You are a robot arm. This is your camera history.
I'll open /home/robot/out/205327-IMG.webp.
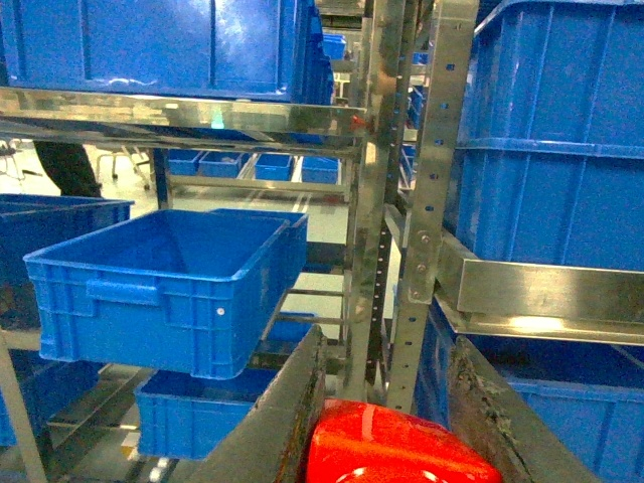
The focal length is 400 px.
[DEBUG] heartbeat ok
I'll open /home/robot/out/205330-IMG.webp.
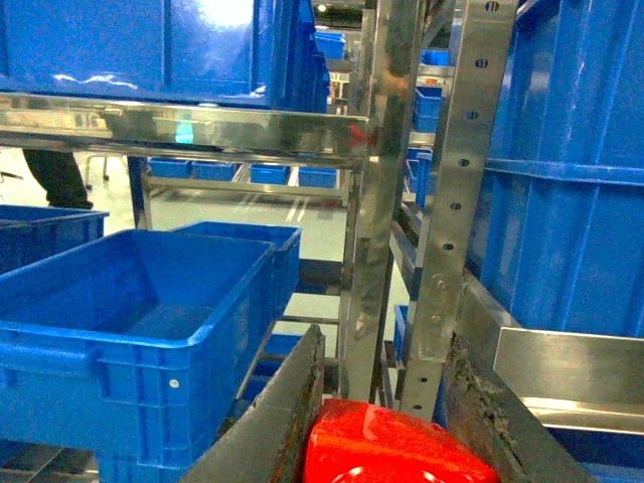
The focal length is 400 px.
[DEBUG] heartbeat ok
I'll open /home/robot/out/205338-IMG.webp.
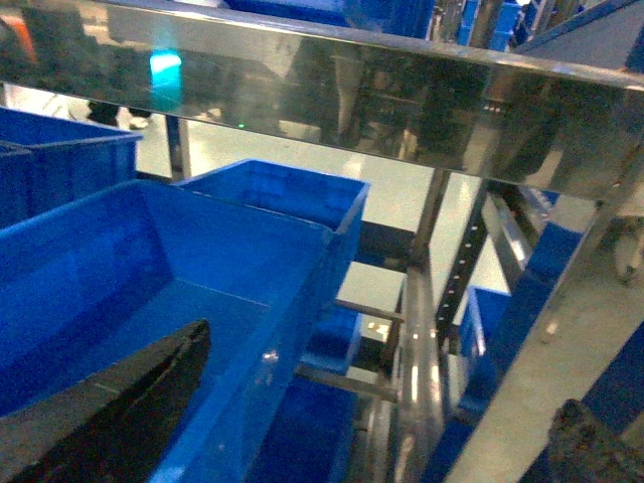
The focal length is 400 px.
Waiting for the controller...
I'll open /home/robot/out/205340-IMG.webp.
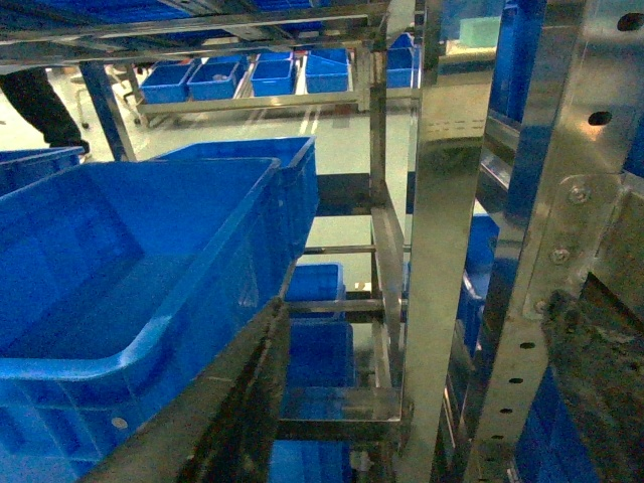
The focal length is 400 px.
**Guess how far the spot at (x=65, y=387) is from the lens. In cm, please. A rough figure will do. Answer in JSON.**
{"result_cm": 23}

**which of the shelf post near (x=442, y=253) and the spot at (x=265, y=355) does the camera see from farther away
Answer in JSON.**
{"result": "shelf post near (x=442, y=253)"}

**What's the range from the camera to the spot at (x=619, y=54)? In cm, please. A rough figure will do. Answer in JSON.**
{"result_cm": 21}

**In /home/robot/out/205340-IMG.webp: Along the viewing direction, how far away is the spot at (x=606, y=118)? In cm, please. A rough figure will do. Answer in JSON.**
{"result_cm": 23}

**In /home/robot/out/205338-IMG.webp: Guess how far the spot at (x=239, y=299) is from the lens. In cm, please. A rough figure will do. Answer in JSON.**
{"result_cm": 64}

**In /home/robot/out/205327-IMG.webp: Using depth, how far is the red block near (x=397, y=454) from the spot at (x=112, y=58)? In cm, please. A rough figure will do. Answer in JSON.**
{"result_cm": 70}

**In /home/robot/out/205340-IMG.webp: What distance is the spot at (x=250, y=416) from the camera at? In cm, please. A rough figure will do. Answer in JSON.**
{"result_cm": 7}

